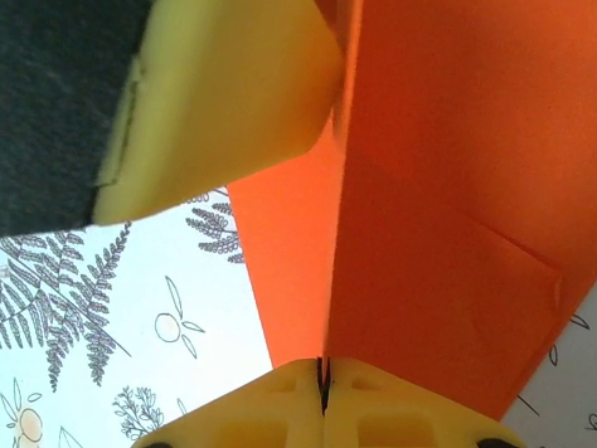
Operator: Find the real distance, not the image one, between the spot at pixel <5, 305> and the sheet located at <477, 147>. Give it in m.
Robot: I'd say 0.153 metres.
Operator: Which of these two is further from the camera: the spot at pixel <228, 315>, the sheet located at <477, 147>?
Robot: Probably the spot at pixel <228, 315>.
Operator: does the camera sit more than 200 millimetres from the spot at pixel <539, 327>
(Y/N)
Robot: N
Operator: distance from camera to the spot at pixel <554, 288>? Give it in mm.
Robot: Approximately 92 millimetres.
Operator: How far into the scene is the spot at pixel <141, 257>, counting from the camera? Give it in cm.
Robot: Roughly 13.7 centimetres.
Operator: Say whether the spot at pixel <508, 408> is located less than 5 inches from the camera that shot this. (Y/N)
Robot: Y
